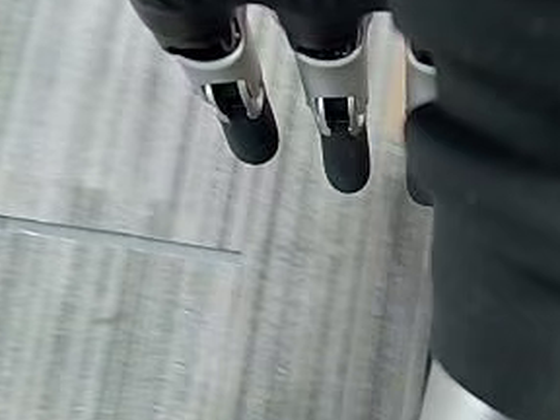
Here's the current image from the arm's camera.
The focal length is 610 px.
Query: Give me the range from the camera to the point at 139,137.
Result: That's 26.3 inches.
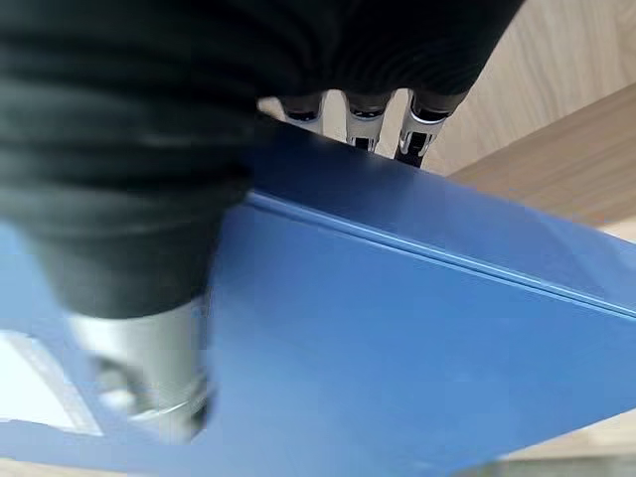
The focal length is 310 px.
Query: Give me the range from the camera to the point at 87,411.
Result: That's 5.6 inches.
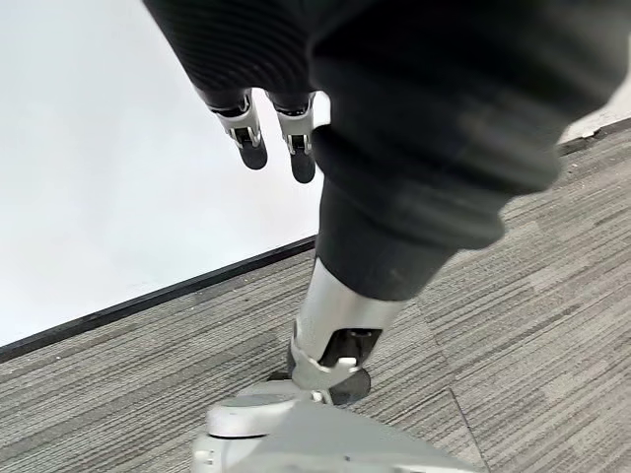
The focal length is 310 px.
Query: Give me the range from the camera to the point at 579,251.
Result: That's 27.3 inches.
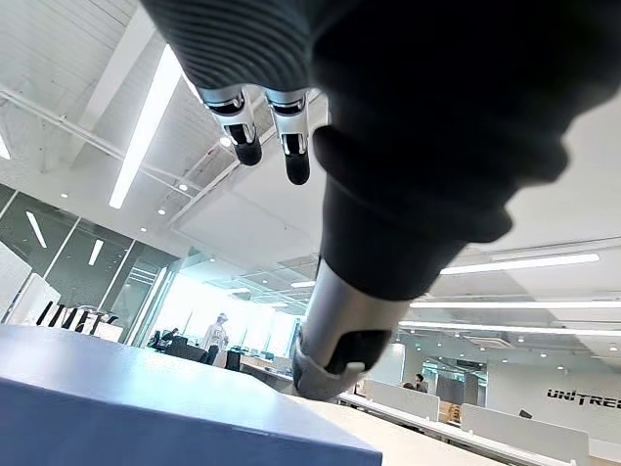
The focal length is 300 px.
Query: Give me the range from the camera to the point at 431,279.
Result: That's 4.1 inches.
